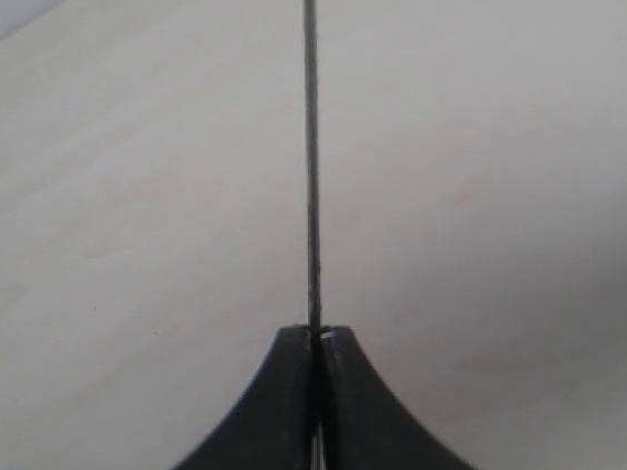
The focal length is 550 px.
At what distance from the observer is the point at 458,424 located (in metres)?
0.210

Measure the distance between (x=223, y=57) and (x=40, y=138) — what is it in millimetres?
107

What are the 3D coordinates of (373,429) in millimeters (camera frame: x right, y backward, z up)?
(8, -78, -27)

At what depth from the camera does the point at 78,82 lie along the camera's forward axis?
11.70 inches

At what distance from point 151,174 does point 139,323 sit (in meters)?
0.073

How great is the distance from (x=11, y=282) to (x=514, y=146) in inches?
9.60

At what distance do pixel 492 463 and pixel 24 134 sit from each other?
27.5 centimetres

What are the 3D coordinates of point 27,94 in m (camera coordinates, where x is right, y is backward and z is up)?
(-0.157, -0.303, 0.077)

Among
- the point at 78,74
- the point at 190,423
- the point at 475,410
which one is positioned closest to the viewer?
the point at 475,410

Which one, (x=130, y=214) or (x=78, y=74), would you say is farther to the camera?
(x=78, y=74)

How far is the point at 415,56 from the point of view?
0.836 ft

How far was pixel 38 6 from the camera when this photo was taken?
31.8cm

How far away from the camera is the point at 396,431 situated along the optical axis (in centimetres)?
7.7

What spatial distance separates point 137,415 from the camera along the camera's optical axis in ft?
0.787

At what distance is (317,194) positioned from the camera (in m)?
0.247

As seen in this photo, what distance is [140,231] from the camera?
0.264 metres

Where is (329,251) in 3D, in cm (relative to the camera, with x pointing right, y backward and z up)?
(0.7, -23.9, -0.7)

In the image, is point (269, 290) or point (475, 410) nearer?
point (475, 410)

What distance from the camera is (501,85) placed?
9.51 inches

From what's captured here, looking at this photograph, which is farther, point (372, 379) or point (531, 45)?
point (531, 45)

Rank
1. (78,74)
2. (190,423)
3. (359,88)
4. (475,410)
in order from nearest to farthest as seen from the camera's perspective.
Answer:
(475,410), (190,423), (359,88), (78,74)

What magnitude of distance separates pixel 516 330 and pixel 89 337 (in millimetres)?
186

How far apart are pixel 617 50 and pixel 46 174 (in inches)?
10.82
